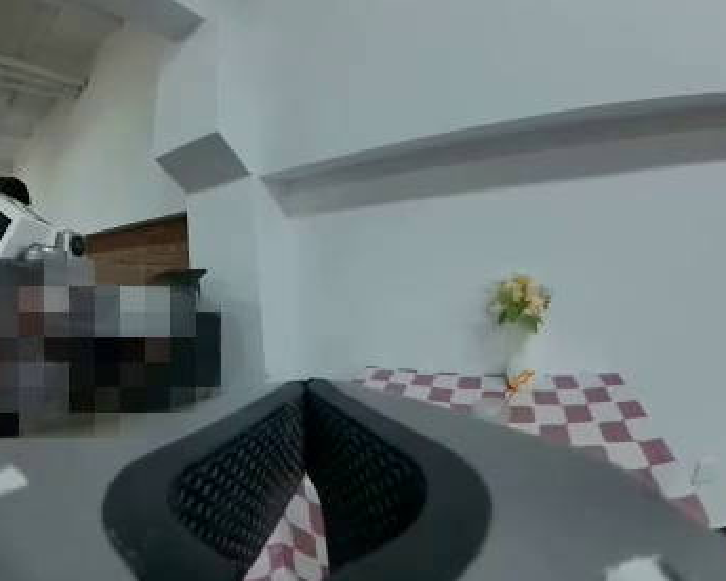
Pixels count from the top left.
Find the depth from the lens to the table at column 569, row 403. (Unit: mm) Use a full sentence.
The scene depth at the table at column 569, row 403 is 769mm.
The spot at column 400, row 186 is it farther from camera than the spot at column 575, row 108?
Yep
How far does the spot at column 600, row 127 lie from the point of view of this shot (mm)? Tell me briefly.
The spot at column 600, row 127 sits 755mm from the camera.
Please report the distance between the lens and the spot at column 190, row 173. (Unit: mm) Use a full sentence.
The spot at column 190, row 173 lies at roughly 1099mm from the camera.
